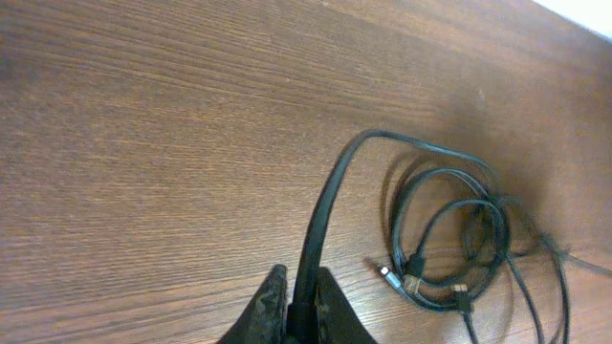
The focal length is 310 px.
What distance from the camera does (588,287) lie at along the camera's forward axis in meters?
0.45

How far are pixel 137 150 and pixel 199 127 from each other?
0.04 meters

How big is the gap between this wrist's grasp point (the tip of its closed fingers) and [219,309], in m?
0.14

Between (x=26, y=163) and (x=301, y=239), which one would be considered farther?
(x=301, y=239)

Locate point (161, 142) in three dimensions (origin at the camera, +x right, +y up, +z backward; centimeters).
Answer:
(-10.0, 2.0, -21.3)

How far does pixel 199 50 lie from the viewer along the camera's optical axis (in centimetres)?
23.7

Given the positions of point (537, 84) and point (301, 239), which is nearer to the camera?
point (301, 239)

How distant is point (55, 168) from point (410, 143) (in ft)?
0.97

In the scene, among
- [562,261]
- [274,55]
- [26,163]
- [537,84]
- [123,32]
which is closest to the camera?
[26,163]

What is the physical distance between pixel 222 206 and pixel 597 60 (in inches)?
30.54

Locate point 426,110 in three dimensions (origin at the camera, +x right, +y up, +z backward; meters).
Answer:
(0.135, 0.070, -0.347)

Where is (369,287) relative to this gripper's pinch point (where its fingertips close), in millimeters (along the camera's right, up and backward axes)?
(56, -67, -178)

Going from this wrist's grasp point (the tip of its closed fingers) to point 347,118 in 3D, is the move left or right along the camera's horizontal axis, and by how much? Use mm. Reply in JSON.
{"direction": "right", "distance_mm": 39}

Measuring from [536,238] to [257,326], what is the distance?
18.62 inches

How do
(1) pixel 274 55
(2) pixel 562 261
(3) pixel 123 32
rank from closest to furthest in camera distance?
(3) pixel 123 32 < (1) pixel 274 55 < (2) pixel 562 261

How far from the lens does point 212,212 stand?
22.2 cm

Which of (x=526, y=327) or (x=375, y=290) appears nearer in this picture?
(x=375, y=290)

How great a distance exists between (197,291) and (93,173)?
0.10 meters

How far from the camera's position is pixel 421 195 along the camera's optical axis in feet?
1.05

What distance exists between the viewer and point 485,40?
1.402ft

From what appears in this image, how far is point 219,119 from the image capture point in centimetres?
23.5

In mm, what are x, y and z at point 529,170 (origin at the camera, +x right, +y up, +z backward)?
(308, 3, -426)

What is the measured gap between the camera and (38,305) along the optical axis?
0.17 metres

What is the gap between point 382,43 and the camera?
33.2 cm

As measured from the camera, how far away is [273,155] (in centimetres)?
25.1

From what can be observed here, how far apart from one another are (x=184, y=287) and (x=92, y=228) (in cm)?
6.7

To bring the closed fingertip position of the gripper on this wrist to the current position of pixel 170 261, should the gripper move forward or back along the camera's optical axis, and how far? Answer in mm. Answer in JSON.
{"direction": "forward", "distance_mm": 109}
